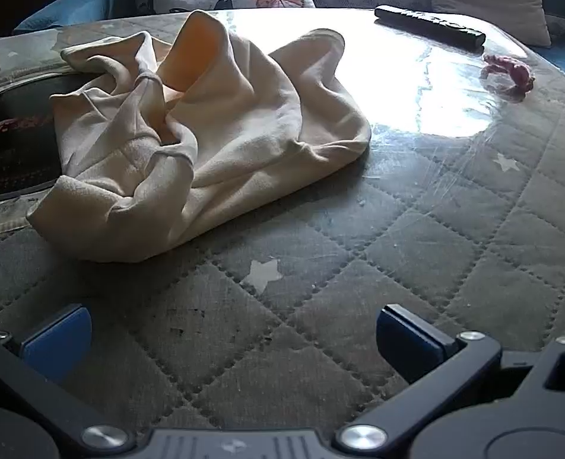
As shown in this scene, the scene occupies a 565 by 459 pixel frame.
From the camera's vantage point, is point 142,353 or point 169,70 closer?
point 142,353

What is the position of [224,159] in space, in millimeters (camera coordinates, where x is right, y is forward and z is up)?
(-32, 245, 39)

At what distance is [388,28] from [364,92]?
9.28 inches

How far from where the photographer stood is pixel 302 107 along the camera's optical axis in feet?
1.05

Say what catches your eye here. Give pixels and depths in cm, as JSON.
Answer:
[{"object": "quilted table", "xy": [501, 217], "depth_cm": 24.6}]

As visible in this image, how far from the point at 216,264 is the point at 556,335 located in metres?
0.17

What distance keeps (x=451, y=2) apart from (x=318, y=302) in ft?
6.19

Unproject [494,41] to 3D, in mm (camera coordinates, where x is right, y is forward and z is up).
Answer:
(308, 533, 258)

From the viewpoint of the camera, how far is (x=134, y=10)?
4.956ft

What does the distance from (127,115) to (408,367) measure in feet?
0.68

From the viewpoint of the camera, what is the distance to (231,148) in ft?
0.82

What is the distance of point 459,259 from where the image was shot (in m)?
0.22

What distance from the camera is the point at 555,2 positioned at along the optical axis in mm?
1647

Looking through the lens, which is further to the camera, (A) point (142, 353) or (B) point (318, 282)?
(B) point (318, 282)

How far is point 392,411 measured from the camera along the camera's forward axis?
2.67 inches

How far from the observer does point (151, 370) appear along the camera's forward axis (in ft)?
0.56

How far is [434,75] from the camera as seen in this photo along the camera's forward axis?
0.41 m

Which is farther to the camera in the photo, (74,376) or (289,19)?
(289,19)
